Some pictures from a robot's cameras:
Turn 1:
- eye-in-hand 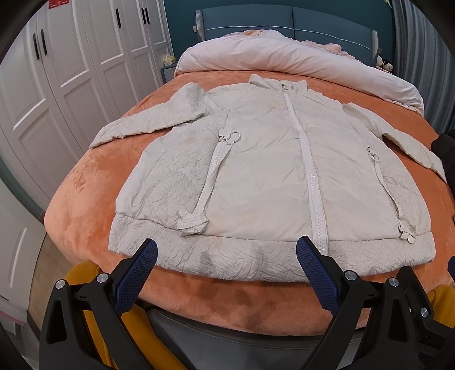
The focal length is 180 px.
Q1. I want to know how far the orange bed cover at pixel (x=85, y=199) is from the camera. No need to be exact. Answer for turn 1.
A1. approximately 289 mm

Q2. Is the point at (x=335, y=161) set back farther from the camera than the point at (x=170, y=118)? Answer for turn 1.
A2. nope

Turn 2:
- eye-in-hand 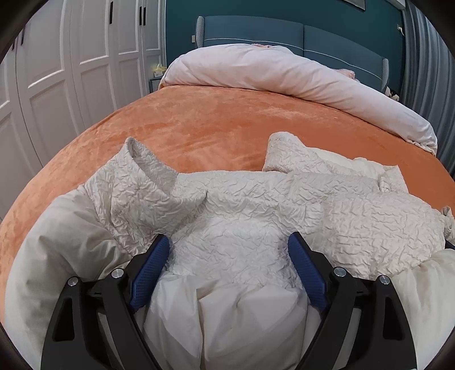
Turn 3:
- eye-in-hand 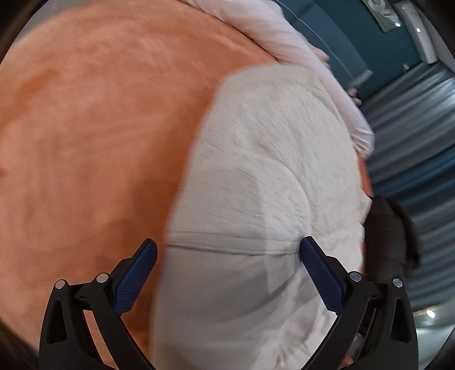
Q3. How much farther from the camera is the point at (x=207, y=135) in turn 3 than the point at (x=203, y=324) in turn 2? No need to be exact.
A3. 72 mm

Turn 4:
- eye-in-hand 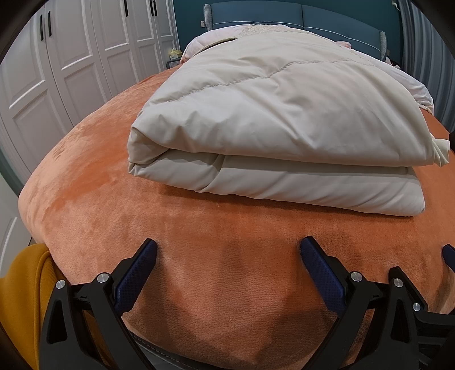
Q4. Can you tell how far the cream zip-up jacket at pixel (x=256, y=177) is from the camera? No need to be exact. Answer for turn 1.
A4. approximately 244 mm

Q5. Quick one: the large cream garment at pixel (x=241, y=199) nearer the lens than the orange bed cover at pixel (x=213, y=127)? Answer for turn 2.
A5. yep

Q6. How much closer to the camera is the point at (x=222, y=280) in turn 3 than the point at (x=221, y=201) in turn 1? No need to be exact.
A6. 133 mm

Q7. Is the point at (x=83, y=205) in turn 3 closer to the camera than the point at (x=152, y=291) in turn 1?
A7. yep

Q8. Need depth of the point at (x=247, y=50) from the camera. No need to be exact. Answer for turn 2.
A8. approximately 612 mm

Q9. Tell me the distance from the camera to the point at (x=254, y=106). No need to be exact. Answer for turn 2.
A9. approximately 480 mm

